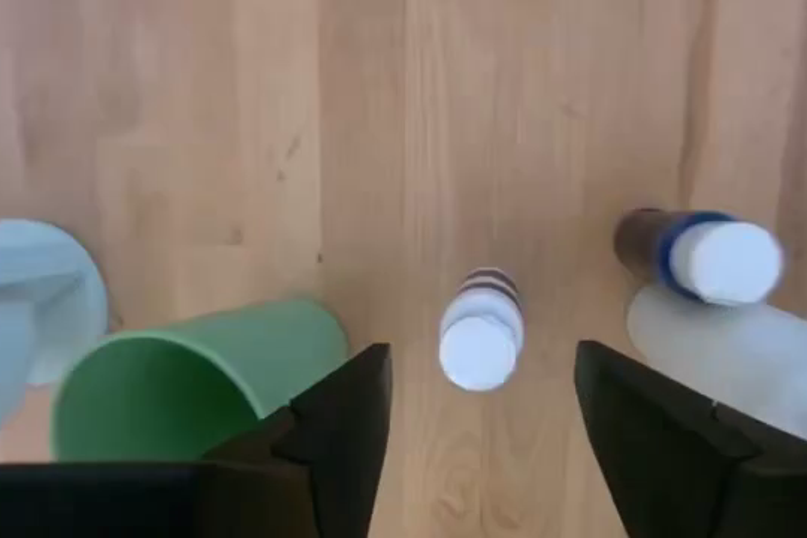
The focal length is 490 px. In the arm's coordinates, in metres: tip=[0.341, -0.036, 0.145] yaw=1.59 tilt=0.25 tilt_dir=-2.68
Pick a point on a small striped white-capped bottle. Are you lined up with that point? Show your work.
Small striped white-capped bottle: at (483, 323)
Spot straight below the gripper: (484, 305)
Offset right in the image ~ 0.000 m
Offset up in the image ~ -0.005 m
Image right, in the arm's axes = (cos(yaw), sin(yaw)) = (cos(1.59), sin(1.59)) = (-0.019, 1.000)
Image up, in the arm's axes = (-sin(yaw), cos(yaw)) = (-1.000, -0.019)
Move = offset right * image right + offset up * image up = 0.000 * (-0.019, 1.000) + (-0.005) * (-1.000, -0.019) = (0.005, 0.000) m
Goal = tip + move = (0.341, -0.036) + (0.005, 0.000) = (0.346, -0.036) m
Length of the move = sqrt(0.005**2 + 0.000**2) = 0.005 m
Lined up (within 0.02 m)? 0.005 < 0.02, so yes
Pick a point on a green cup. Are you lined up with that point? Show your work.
Green cup: at (174, 386)
Spot straight below the gripper: (484, 305)
Offset right in the image ~ -0.133 m
Offset up in the image ~ -0.040 m
Image right, in the arm's axes = (cos(yaw), sin(yaw)) = (cos(1.59), sin(1.59)) = (-0.019, 1.000)
Image up, in the arm's axes = (-sin(yaw), cos(yaw)) = (-1.000, -0.019)
Move = offset right * image right + offset up * image up = -0.133 * (-0.019, 1.000) + (-0.040) * (-1.000, -0.019) = (0.043, -0.132) m
Goal = tip + move = (0.341, -0.036) + (0.043, -0.132) = (0.384, -0.168) m
Length of the move = sqrt(0.043**2 + (-0.132)**2) = 0.139 m
Lined up (within 0.02 m)? 0.139 >= 0.02, so no
